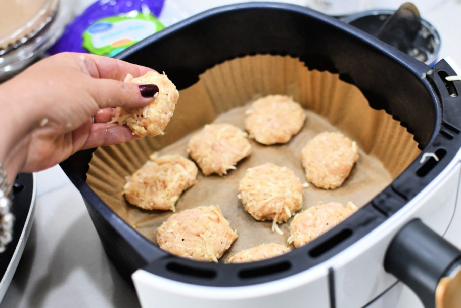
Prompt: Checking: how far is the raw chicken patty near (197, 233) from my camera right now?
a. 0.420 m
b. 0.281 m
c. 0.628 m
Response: a. 0.420 m

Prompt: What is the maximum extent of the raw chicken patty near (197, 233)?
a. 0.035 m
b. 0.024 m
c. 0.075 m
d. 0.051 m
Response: d. 0.051 m

